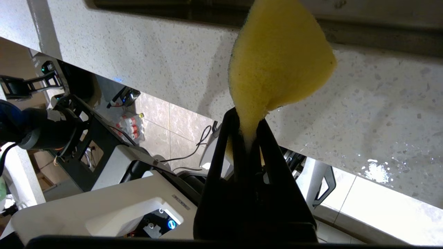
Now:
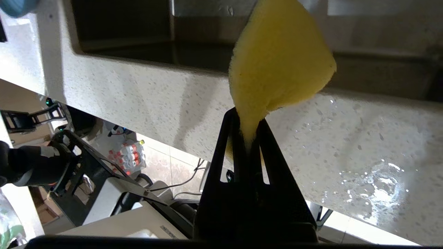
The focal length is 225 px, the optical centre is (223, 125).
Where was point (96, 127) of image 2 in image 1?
[94, 98]
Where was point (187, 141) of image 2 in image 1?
[214, 106]
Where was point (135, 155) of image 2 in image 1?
[134, 128]
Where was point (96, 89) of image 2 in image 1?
[112, 48]
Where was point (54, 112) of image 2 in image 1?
[51, 80]
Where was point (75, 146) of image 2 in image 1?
[82, 111]
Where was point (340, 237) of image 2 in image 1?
[333, 216]
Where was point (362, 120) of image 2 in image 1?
[428, 86]
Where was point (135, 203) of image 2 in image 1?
[146, 172]
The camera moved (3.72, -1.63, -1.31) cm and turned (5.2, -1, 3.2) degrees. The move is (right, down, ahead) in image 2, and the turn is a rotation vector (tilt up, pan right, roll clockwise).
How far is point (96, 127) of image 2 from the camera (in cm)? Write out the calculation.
In image 1: (94, 98)
Lens distortion: small
With the camera's turn undone = (94, 98) rotated by (-5.2, 1, -3.2) degrees = (99, 126)
Disparity in x = 99 - 96 = 3 px, too small to triangulate
Estimated depth ≈ 212.1 cm
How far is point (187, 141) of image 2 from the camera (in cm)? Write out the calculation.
In image 1: (214, 106)
Lens distortion: small
With the camera's turn undone = (214, 106) rotated by (-5.2, 1, -3.2) degrees = (217, 127)
Disparity in x = 217 - 187 = 30 px
Pixels from centre = 217 - 223 = -6 px
Depth = (focal length · move right - pixels from centre · move ahead) / disparity = (225 · 3.72 - (-6) · (-1.31)) / 30 = (837 - 7.86) / 30 = 829.14 / 30 = 27.6 cm
